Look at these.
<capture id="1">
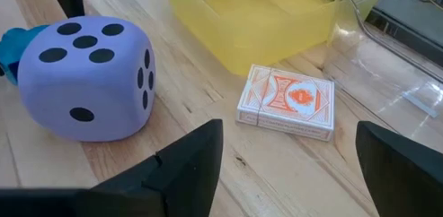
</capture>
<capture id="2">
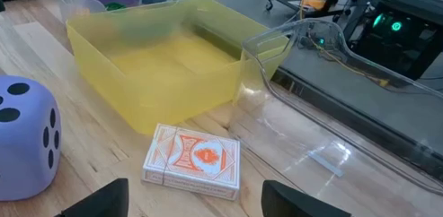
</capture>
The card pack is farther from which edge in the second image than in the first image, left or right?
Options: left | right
right

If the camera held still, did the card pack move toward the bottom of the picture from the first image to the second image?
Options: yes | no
yes

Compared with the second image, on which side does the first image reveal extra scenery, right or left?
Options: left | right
left

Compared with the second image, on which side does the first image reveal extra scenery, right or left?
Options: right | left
left

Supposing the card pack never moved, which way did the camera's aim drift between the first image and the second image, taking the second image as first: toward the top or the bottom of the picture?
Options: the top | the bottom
the bottom

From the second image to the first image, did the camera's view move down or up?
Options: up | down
down

